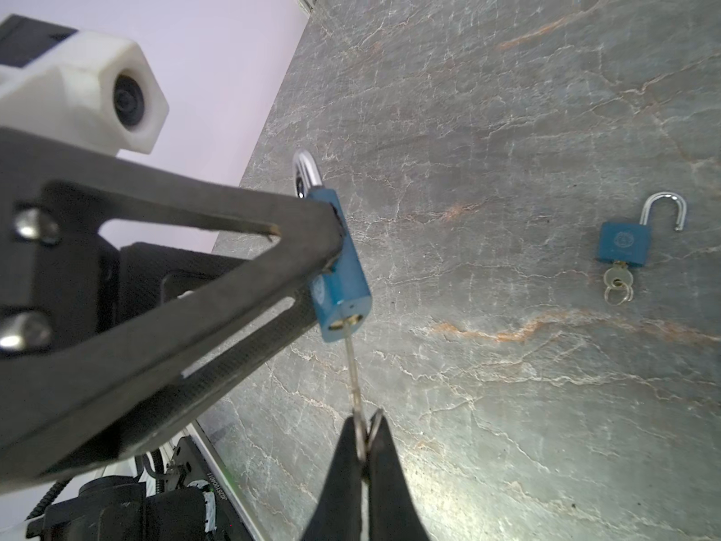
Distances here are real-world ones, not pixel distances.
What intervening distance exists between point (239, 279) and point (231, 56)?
619 millimetres

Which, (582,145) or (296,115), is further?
(296,115)

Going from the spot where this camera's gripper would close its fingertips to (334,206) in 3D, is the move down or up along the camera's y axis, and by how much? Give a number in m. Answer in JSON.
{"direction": "up", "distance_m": 0.066}

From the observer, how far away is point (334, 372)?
0.314 m

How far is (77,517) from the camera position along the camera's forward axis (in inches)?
10.39

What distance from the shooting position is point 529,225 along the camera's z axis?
239 mm

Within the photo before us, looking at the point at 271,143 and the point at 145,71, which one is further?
the point at 271,143

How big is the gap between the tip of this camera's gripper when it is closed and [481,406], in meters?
0.166

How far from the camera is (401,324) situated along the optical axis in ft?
0.926

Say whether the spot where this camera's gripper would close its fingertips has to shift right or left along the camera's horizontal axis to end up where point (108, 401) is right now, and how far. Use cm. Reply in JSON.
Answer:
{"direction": "left", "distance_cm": 4.7}

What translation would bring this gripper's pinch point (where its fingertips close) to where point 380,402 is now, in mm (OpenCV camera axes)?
(18, 63, 179)

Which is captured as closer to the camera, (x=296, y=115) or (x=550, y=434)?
(x=550, y=434)

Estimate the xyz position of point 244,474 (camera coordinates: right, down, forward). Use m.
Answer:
(-0.132, 0.216, 0.352)

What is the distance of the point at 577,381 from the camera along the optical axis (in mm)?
198

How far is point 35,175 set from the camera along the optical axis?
0.064m

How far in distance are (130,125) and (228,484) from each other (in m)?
0.374

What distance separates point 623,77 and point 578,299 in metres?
0.166

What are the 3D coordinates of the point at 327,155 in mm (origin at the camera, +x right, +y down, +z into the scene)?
(-45, -149, 415)

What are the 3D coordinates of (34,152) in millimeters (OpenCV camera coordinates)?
(-71, -24, 66)

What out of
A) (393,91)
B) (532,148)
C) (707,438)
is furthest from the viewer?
(393,91)

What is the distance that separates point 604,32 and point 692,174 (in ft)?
0.451

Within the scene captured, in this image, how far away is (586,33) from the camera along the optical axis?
25.0 cm

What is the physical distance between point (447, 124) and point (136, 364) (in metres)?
0.326

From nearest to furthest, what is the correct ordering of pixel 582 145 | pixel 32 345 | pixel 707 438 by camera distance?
pixel 32 345 → pixel 707 438 → pixel 582 145

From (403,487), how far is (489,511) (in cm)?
19.6

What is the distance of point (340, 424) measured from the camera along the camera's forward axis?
29.4 centimetres

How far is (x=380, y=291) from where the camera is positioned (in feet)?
1.003
